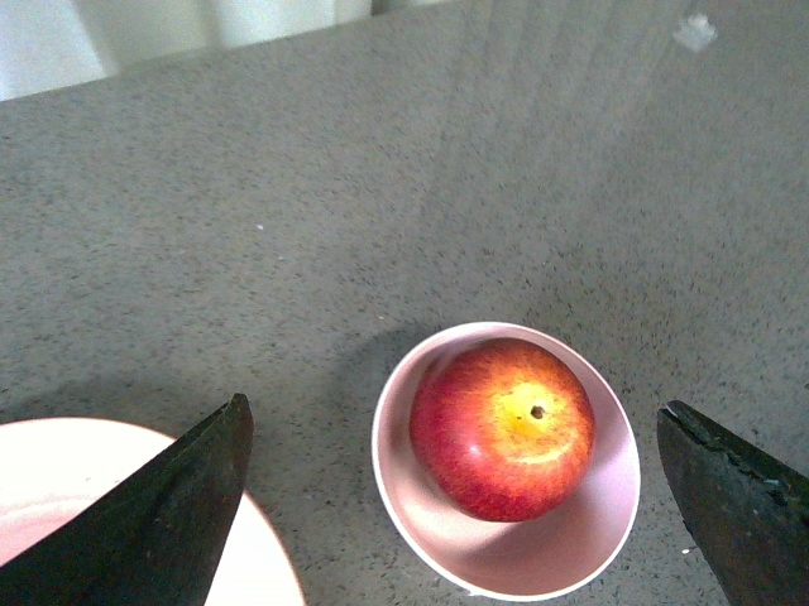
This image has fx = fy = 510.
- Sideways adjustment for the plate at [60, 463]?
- Left: 15.8 centimetres.
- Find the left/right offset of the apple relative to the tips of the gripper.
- Right: 2.9 centimetres.
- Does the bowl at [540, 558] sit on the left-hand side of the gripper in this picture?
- No.
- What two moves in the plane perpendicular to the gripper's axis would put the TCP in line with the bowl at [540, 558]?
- Right: 5.0 centimetres, down: 13.2 centimetres.
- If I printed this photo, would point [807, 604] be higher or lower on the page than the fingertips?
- Lower.
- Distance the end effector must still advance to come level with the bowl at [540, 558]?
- 5.6 centimetres.
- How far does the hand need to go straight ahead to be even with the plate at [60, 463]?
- 7.7 centimetres.
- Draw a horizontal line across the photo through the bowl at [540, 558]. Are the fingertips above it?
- Yes.
